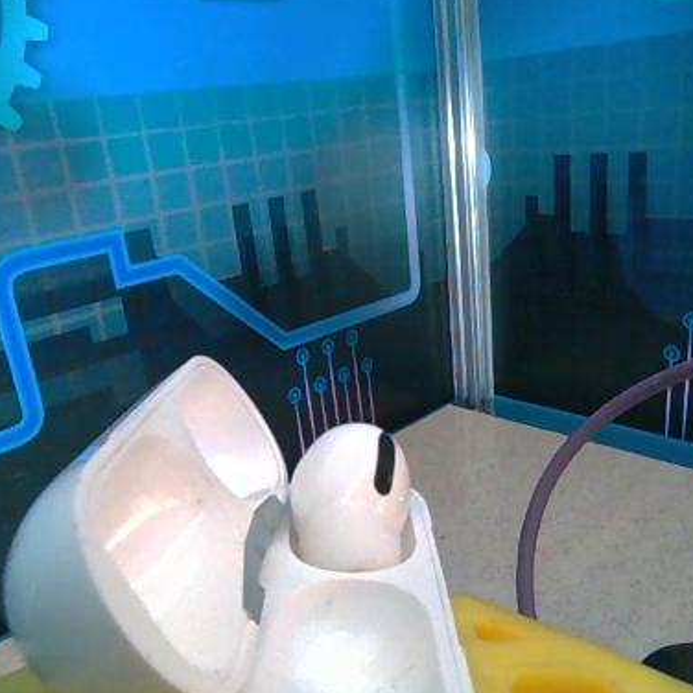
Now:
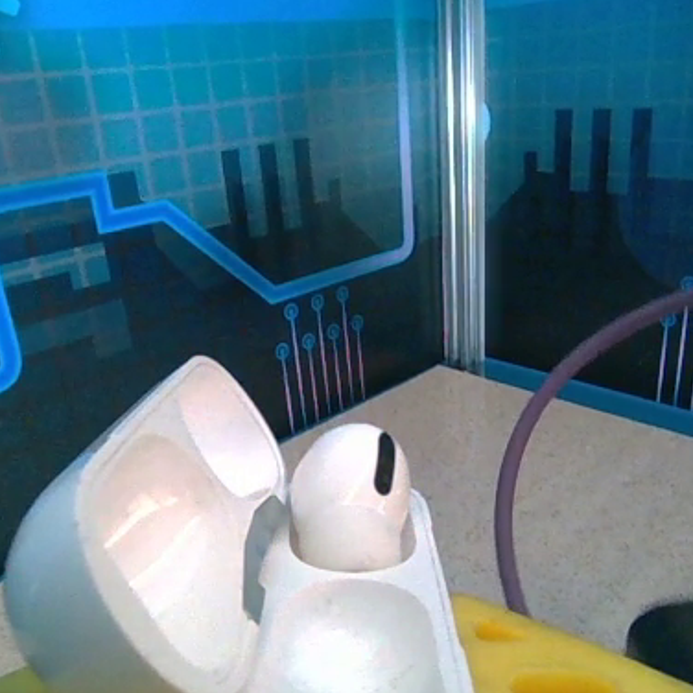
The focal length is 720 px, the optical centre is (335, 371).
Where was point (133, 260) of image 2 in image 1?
[150, 313]
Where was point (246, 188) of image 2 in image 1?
[256, 240]
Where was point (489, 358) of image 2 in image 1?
[498, 396]
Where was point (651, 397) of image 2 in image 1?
[659, 431]
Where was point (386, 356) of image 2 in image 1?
[396, 397]
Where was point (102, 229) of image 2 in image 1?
[119, 284]
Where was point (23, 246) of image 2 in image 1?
[44, 303]
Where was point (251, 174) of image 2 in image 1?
[261, 226]
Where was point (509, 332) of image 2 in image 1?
[517, 370]
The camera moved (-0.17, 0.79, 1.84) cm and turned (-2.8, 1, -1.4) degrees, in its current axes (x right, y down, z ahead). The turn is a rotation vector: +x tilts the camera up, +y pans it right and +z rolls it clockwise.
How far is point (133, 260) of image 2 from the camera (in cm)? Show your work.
Match in image 1: (150, 313)
Lens distortion: small
Without the rotation = (150, 313) rotated by (2.8, -1, 1.4) degrees = (137, 272)
Parallax in y = 272 - 260 = 12 px
Pixels from centre = 272 - 371 = -99 px
Depth = (focal length × move down - pixels from centre × move ahead) / parallax = (720 × 0.79 - (-99) × 1.84) / 12 = (568.8 - (-182.16)) / 12 = 750.96 / 12 = 62.6 cm
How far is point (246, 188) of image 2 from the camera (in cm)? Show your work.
Match in image 1: (256, 240)
Lens distortion: small
Without the rotation = (256, 240) rotated by (2.8, -1, 1.4) degrees = (246, 201)
Parallax in y = 201 - 188 = 13 px
Pixels from centre = 201 - 371 = -170 px
Depth = (focal length × move down - pixels from centre × move ahead) / parallax = (720 × 0.79 - (-170) × 1.84) / 13 = (568.8 - (-312.8)) / 13 = 881.6 / 13 = 67.8 cm
